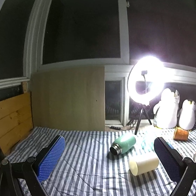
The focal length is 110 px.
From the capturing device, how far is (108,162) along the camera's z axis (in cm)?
39.1

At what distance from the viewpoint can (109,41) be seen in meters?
0.661

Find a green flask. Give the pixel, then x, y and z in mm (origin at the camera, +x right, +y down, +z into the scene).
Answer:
(123, 144), at (106, 199, 423)

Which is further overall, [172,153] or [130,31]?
[130,31]

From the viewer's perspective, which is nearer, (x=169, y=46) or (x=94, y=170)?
(x=94, y=170)

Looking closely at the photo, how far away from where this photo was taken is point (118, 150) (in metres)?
0.410

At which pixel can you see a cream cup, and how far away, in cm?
(144, 163), 29.2 cm

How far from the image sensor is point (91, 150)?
47.8cm

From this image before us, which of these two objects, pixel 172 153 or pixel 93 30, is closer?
pixel 172 153

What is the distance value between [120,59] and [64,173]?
0.685 metres

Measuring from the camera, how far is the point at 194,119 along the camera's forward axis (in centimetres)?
49.9

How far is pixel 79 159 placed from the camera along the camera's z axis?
417 millimetres

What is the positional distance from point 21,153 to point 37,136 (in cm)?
19.1

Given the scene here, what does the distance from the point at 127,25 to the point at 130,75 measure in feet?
1.331

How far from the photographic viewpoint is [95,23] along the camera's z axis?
25.47 inches

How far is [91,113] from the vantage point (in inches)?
26.15

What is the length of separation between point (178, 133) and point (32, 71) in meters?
1.092

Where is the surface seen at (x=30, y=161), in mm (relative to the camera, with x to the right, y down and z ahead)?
(-58, 50, 65)

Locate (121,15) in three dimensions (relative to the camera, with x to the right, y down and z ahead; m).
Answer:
(0.143, -0.587, 0.590)
